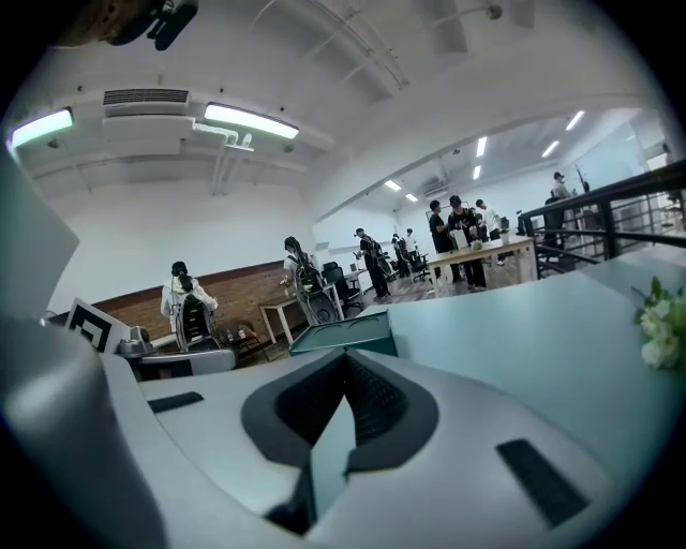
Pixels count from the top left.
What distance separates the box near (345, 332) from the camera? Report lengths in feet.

1.2 ft

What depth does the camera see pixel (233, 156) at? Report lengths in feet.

5.3 ft

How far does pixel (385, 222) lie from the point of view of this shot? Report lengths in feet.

19.3 ft

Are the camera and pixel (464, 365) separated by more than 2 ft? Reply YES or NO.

NO

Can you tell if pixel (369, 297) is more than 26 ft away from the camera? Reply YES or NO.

NO

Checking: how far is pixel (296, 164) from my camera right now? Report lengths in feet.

9.6 ft

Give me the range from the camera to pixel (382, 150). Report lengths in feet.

7.2 ft

